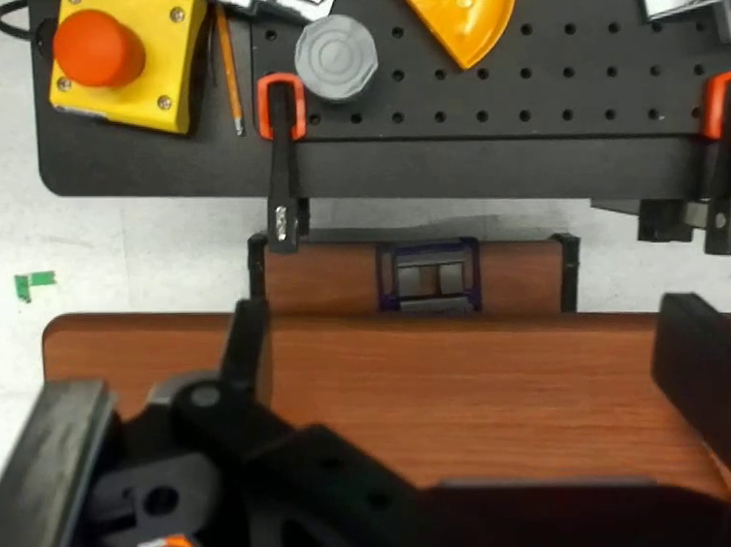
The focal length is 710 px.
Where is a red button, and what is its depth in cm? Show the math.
Location: (98, 48)
Endpoints: (52, 48), (144, 48)
Apparent span = 144 - 52 = 92 px
Actual span ≈ 4.3 cm
Distance = focal length * actual span / apparent span = 710 * 4.3 / 92 = 33.2 cm
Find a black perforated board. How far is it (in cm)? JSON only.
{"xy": [548, 95], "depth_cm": 42.8}
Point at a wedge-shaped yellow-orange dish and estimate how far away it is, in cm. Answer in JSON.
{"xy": [463, 6], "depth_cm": 41.6}
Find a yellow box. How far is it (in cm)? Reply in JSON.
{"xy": [159, 58], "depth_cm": 38.4}
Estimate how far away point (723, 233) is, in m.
0.418
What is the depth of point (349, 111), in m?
0.433
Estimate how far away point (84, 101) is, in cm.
39.5
